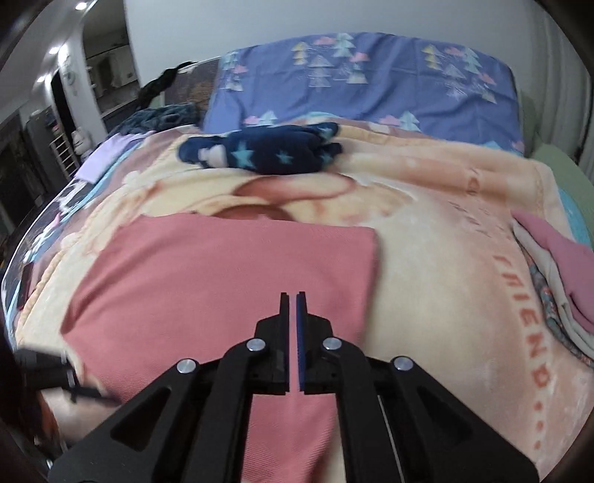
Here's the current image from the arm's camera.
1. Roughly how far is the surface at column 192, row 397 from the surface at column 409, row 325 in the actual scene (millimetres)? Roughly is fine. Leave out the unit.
180
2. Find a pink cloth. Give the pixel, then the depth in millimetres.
column 222, row 267, 245 millimeters
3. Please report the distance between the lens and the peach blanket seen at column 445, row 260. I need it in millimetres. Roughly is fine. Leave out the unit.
211
